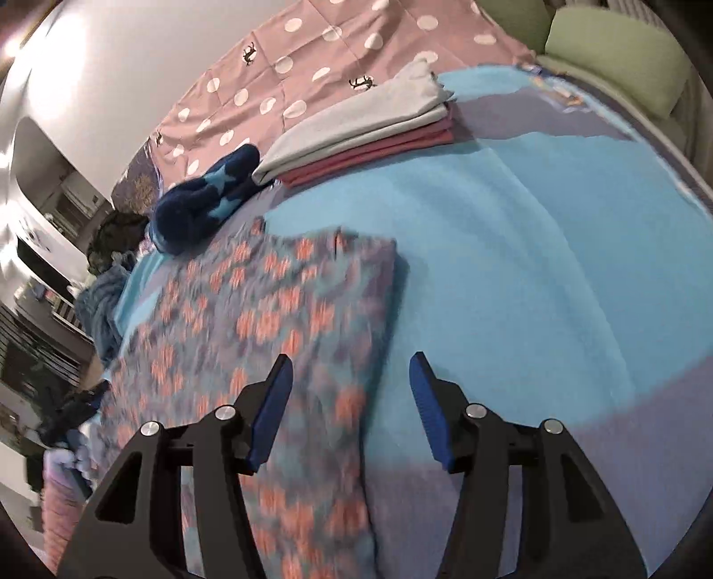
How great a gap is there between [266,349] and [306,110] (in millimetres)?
691

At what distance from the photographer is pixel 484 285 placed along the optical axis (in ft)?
0.442

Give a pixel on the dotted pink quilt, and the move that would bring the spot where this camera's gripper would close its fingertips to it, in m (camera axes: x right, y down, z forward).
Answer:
[312, 58], offset (-0.137, -0.809, 0.538)

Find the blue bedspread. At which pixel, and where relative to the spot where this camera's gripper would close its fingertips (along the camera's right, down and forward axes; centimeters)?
(513, 250), offset (9.2, -5.9, 1.0)

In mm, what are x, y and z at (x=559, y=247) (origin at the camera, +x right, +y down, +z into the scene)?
(124, -25, 130)

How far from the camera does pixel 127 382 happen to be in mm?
268

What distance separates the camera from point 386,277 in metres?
0.153

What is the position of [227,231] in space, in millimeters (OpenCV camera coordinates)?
(-164, -75, 326)

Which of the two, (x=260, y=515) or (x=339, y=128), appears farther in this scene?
(x=339, y=128)

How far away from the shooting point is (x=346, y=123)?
0.818 ft

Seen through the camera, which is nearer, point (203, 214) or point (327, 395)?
point (327, 395)

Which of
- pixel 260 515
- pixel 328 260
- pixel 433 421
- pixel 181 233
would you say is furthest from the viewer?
pixel 181 233

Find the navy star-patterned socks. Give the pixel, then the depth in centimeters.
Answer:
[210, 201], 34.8 centimeters

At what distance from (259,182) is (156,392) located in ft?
0.864

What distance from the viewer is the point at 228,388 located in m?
0.172

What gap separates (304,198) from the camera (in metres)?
0.265

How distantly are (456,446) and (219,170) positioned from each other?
43.2 centimetres

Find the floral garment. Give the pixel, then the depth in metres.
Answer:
(276,321), 0.182 metres

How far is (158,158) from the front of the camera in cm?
94.4

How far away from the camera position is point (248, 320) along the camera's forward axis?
0.200 m

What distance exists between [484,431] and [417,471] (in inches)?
1.93
